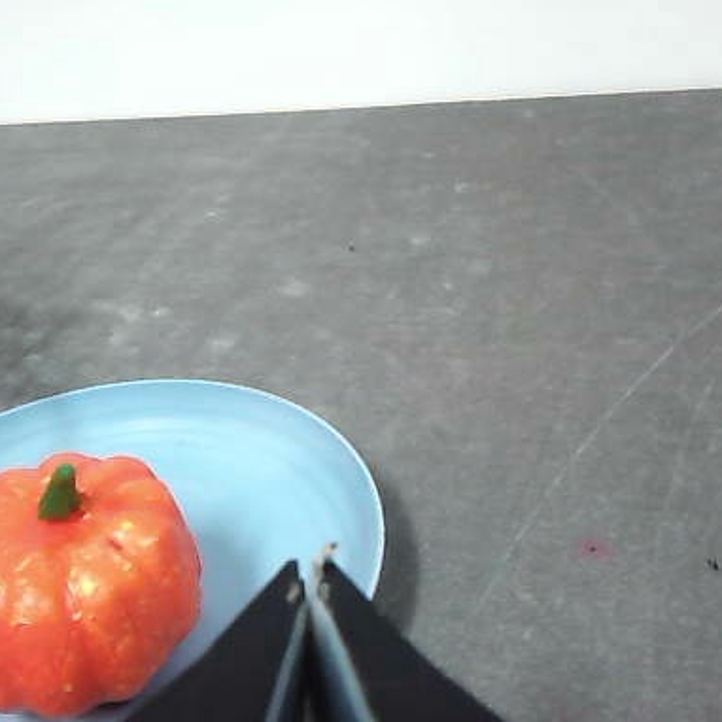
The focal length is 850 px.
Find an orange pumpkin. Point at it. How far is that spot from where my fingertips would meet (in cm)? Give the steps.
Where the fingertips would meet: at (309, 581), depth ~ 13.4 cm
Orange pumpkin: at (65, 571), depth ~ 22.9 cm
Ahead = object depth - fingertip depth = 22.9 - 13.4 = 9.5 cm
Right of the fingertips ~ -6.6 cm
Down from the fingertips ~ 1.6 cm
Distance = sqrt(ahead**2 + right**2 + down**2) = sqrt(9.5**2 + (-6.6)**2 + 1.6**2) = 11.7 cm
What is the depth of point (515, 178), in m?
0.563
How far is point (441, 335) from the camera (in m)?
0.412
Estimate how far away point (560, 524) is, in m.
0.299
